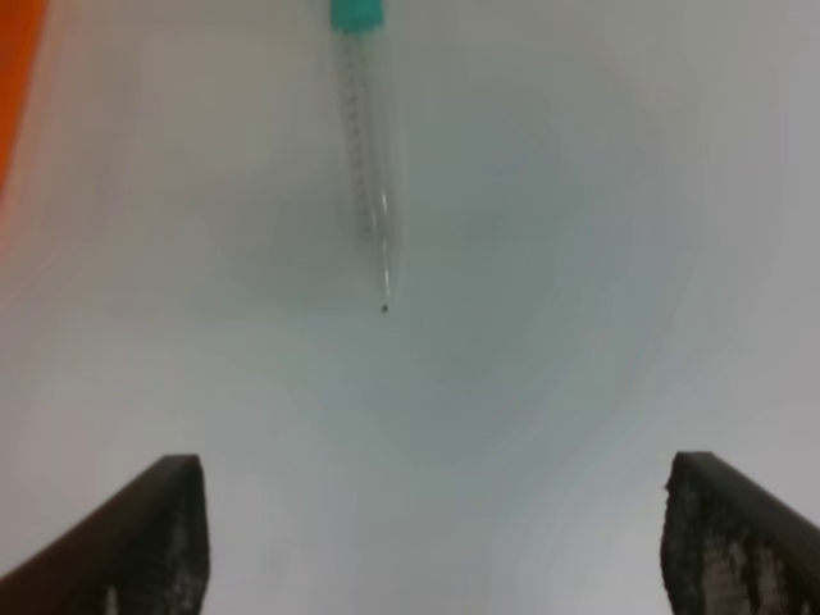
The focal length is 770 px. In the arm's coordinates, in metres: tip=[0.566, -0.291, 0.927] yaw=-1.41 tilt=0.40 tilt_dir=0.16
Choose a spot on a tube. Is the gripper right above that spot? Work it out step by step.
Tube: pixel (367, 142)
Going straight down, the gripper lands at: (417, 389)
Gap right in the picture ≈ -0.020 m
Gap up in the picture ≈ 0.102 m
Picture right, in the arm's axes = (cos(yaw), sin(yaw)) = (cos(-1.41), sin(-1.41)) = (0.160, -0.987)
Picture up, in the arm's axes = (-sin(yaw), cos(yaw)) = (0.987, 0.160)
Move = gap right × picture right + gap up × picture up = -0.020 × (0.160, -0.987) + 0.102 × (0.987, 0.160) = (0.097, 0.036) m
New position = tip + move = (0.566, -0.291) + (0.097, 0.036) = (0.663, -0.255) m
Length of the move = √(0.097² + 0.036²) = 0.103 m
Lined up (within 0.02 m)? 0.103 ≥ 0.02, so no
